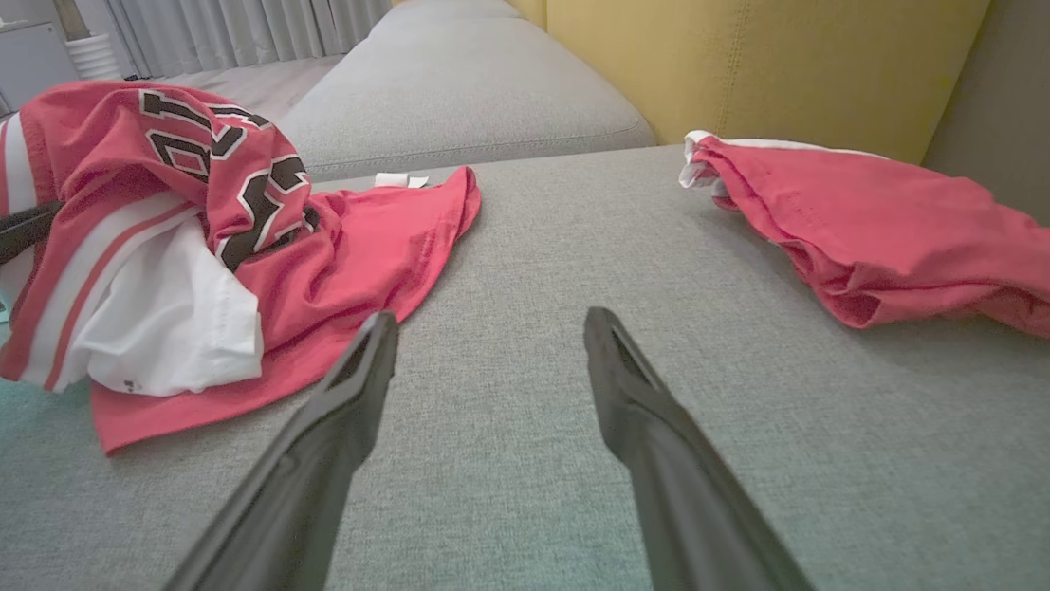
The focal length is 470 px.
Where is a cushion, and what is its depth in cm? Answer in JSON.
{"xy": [465, 91], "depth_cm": 66.6}
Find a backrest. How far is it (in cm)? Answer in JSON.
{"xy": [776, 23], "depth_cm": 46.6}
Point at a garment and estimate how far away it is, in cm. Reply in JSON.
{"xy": [156, 160], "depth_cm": 21.5}
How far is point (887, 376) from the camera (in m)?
0.19
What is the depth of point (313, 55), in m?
3.31
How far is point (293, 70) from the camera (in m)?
2.97
